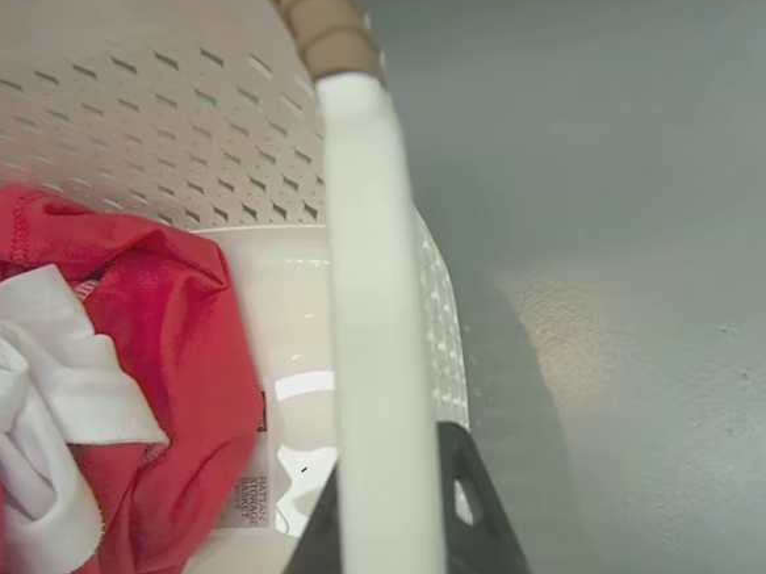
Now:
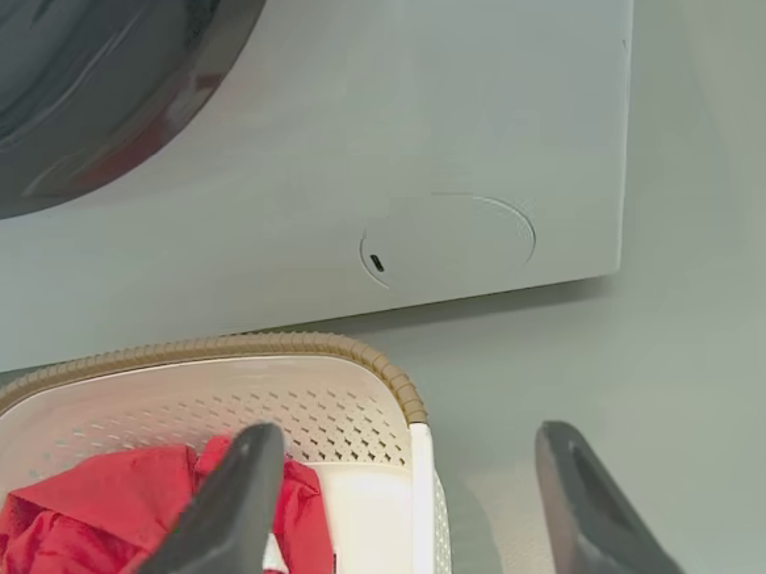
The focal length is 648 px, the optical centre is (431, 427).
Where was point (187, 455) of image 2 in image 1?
out of view
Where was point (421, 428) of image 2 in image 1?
[360, 93]
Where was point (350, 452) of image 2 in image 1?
[270, 205]
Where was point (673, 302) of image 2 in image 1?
out of view
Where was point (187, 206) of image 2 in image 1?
out of view
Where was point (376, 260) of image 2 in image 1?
out of view
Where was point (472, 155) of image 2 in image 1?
out of view
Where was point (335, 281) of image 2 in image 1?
out of view
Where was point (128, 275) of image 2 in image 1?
out of view
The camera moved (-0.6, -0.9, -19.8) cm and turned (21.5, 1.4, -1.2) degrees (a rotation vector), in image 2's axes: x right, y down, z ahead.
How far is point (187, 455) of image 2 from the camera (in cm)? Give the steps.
Match in image 1: out of view, so can't triangulate
Depth by eye: about 42.5 cm
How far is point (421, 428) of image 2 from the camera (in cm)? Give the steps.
Match in image 1: (360, 93)
Lens distortion: small
Without the rotation = (360, 93) rotated by (-21.5, -1.4, 1.2) degrees = (356, 360)
Parallax in y = 360 - 428 = -68 px
Pixels from centre = 360 - 427 = -67 px
Depth = (focal length * move down - pixels from centre * move ahead) / parallax = (648 * (-0.9) - (-67) * (-19.8)) / (-68) = (-583.2 - 1326.6) / (-68) = -1909.8 / (-68) = 28.1 cm
